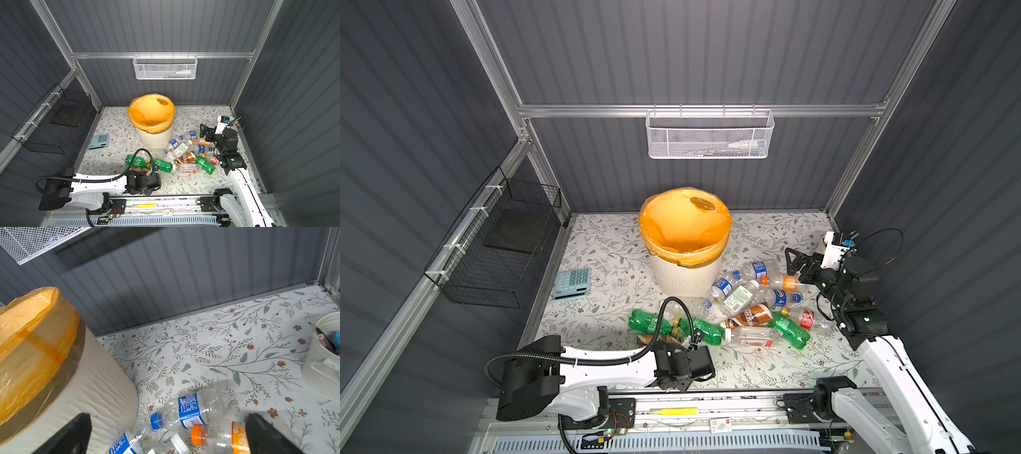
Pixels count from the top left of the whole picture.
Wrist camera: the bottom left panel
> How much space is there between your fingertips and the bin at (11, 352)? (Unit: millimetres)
203 millimetres
